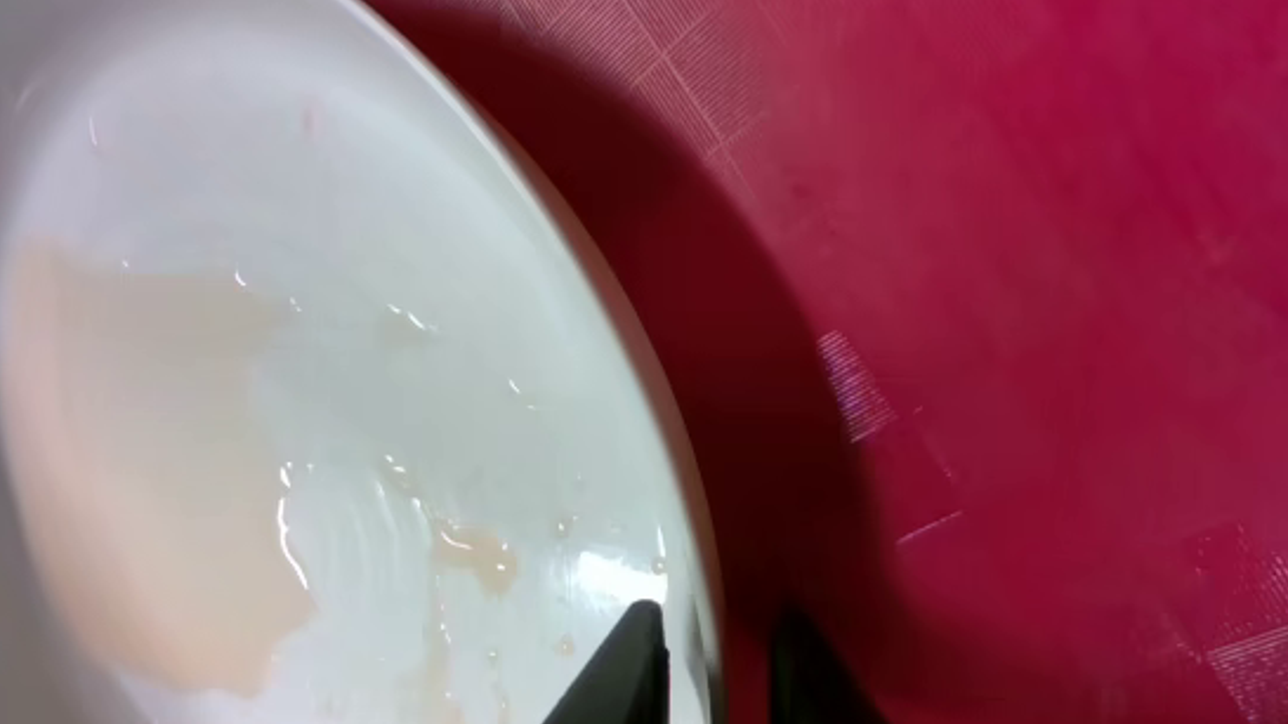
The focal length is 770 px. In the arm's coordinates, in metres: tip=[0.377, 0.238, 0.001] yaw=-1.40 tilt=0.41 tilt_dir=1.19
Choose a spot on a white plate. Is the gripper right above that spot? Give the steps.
White plate: at (329, 420)
Spot straight below the gripper: (735, 606)
Error right in the image ≈ -0.077 m
Error up in the image ≈ 0.015 m
Image right, in the arm's axes = (cos(yaw), sin(yaw)) = (cos(-1.40), sin(-1.40)) = (0.170, -0.985)
Image up, in the arm's axes = (-sin(yaw), cos(yaw)) = (0.985, 0.170)
Move = error right · image right + error up · image up = -0.077 · (0.170, -0.985) + 0.015 · (0.985, 0.170) = (0.002, 0.078) m
Goal = tip + move = (0.377, 0.238) + (0.002, 0.078) = (0.379, 0.316) m
Length of the move = √(0.002² + 0.078²) = 0.078 m
Lined up (within 0.02 m)? 0.078 ≥ 0.02, so no
